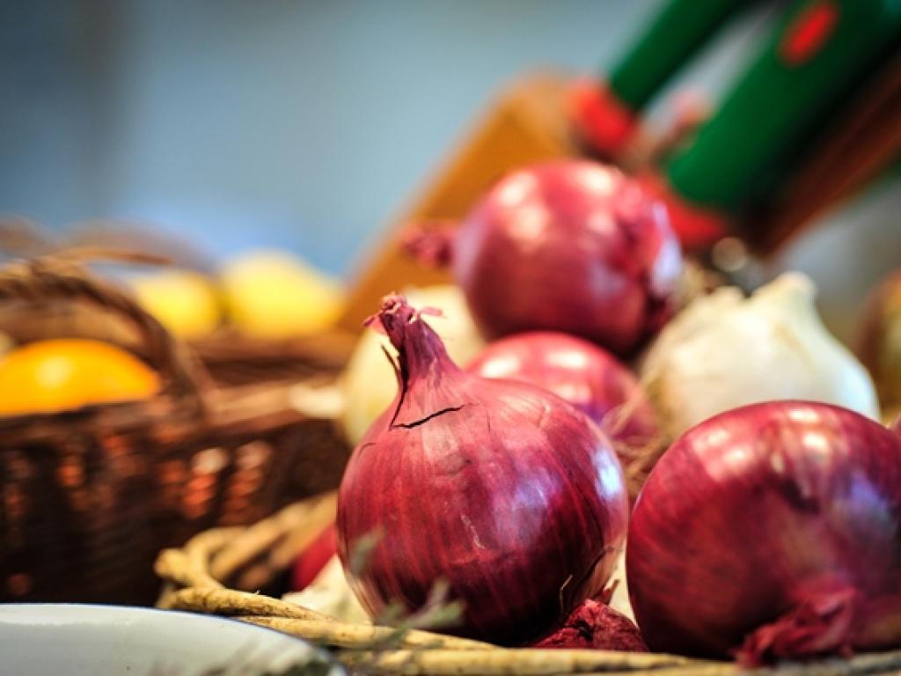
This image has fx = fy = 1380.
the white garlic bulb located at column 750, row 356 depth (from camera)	376 millimeters
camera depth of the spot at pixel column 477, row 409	305 millimeters
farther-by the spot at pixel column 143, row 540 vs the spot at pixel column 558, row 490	137 millimeters
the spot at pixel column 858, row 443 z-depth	269 millimeters
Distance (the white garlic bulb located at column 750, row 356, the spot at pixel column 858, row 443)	109 millimeters
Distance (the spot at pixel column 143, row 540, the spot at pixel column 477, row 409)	171 millimeters
